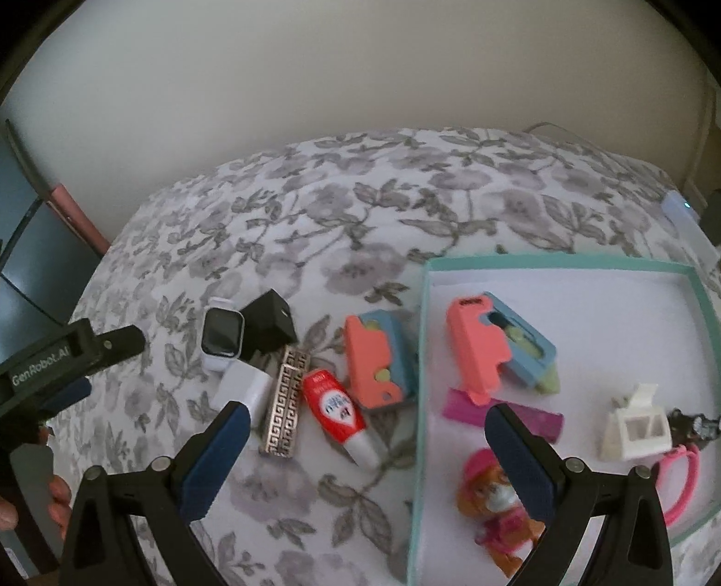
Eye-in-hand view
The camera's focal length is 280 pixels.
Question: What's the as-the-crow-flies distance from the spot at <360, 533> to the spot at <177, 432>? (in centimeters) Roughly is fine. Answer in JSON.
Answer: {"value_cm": 19}

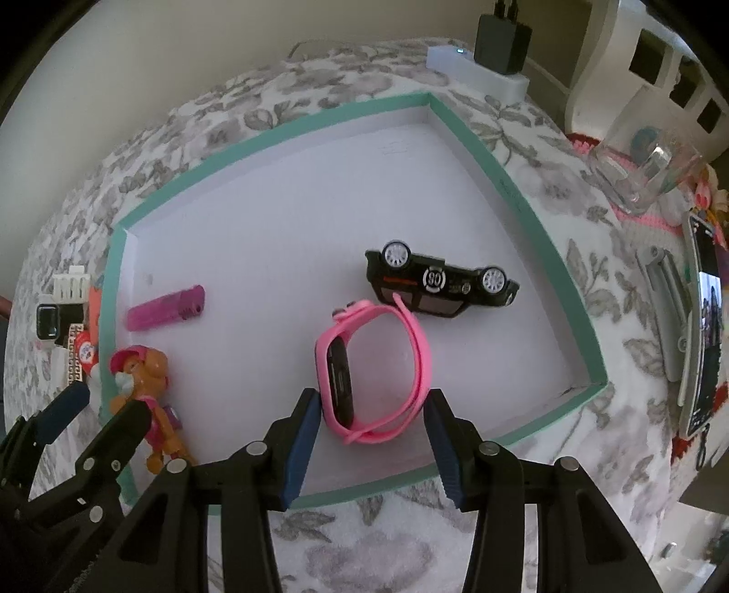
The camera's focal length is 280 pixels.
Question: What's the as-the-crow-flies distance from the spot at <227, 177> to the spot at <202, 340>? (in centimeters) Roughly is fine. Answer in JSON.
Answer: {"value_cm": 13}

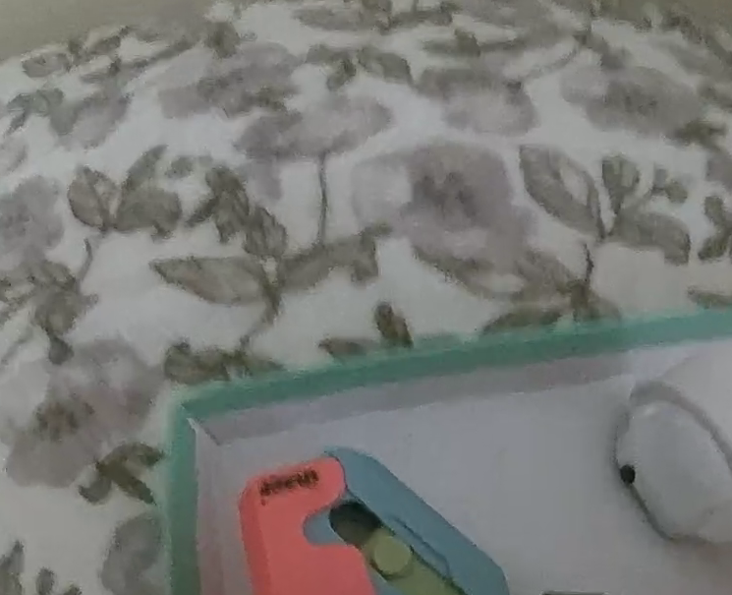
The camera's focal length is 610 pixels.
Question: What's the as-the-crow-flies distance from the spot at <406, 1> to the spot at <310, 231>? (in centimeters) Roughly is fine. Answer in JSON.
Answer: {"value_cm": 20}

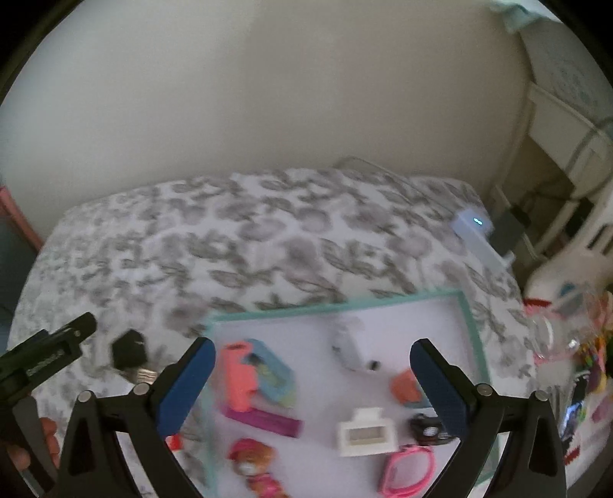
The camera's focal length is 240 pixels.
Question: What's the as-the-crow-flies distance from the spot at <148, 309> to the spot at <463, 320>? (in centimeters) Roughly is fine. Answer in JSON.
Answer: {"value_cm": 42}

